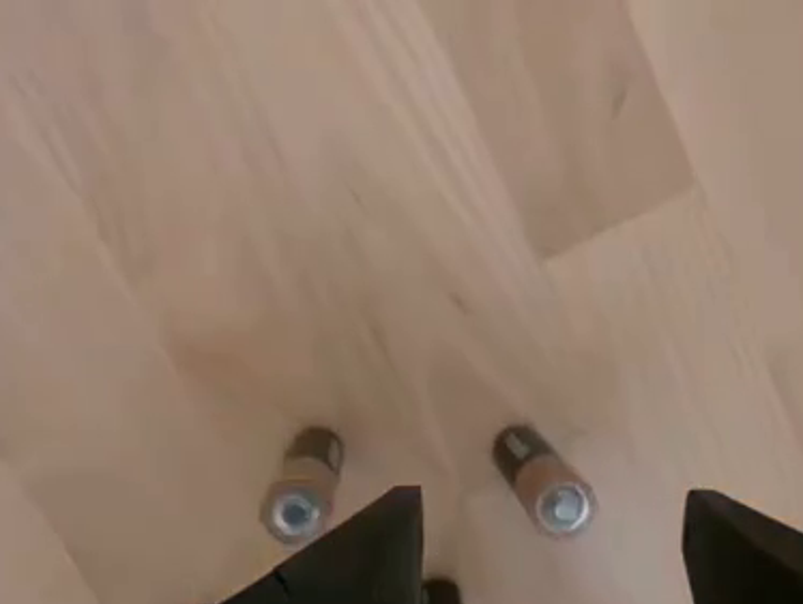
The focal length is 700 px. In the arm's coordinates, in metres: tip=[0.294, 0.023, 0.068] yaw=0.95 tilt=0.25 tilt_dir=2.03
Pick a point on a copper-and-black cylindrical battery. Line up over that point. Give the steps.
Copper-and-black cylindrical battery: at (555, 493)
Going straight down, the gripper lands at: (500, 423)
Gap right in the image ≈ 0.005 m
Gap up in the image ≈ -0.006 m
Image right, in the arm's axes = (cos(yaw), sin(yaw)) = (cos(0.95), sin(0.95)) = (0.582, 0.813)
Image up, in the arm's axes = (-sin(yaw), cos(yaw)) = (-0.813, 0.582)
Move = gap right × image right + gap up × image up = 0.005 × (0.582, 0.813) + (-0.006) × (-0.813, 0.582) = (0.008, 0.001) m
New position = tip + move = (0.294, 0.023) + (0.008, 0.001) = (0.302, 0.024) m
Distance to move = √(0.008² + 0.001²) = 0.008 m
Lined up to begin with (within 0.02 m)? 0.008 < 0.02, so yes
